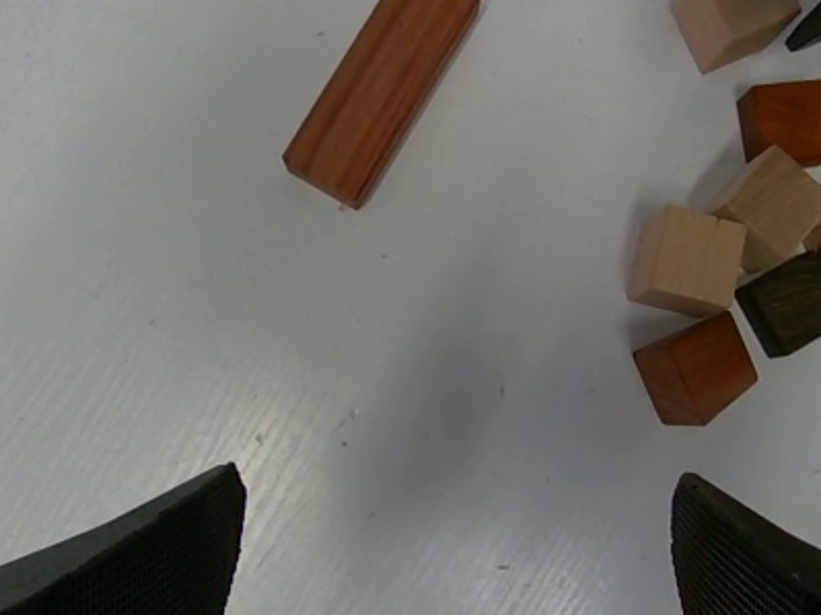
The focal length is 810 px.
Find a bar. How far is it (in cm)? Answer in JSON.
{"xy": [381, 77], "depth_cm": 28.0}
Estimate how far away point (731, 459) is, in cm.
30.3
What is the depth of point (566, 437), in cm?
29.7
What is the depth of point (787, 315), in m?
0.29
